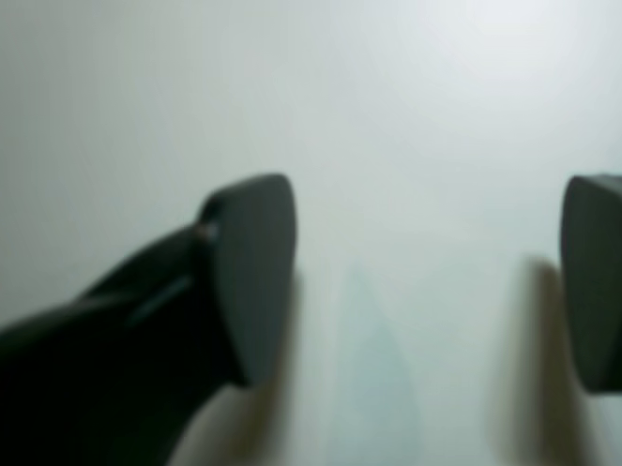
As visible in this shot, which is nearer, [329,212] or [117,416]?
[117,416]

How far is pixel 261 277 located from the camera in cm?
9.6

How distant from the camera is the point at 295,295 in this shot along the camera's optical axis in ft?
0.453

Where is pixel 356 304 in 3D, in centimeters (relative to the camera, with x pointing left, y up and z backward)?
(-1.2, -1.9, -13.3)

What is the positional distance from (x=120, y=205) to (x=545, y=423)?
0.126 metres

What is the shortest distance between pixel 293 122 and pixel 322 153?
0.012 m

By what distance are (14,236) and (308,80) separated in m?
0.093

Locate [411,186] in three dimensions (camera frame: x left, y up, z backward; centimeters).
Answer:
(-2.6, 1.2, -13.2)

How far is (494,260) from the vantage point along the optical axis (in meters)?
0.124

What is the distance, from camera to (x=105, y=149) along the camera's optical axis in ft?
0.519

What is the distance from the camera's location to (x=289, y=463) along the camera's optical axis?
0.440ft

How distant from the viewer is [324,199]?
138mm

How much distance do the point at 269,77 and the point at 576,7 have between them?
0.084 m

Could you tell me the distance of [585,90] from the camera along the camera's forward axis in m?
0.120

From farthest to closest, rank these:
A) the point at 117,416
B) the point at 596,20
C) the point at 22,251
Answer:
the point at 22,251
the point at 596,20
the point at 117,416

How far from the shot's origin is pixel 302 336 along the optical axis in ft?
0.448

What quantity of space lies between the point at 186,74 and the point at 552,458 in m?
0.140

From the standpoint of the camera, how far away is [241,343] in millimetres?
86

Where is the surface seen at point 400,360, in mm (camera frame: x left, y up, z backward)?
(-23, -33, -128)

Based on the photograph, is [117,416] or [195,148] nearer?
[117,416]

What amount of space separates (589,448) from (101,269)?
136 millimetres

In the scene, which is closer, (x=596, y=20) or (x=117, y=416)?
(x=117, y=416)

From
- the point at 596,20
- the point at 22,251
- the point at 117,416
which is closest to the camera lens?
the point at 117,416
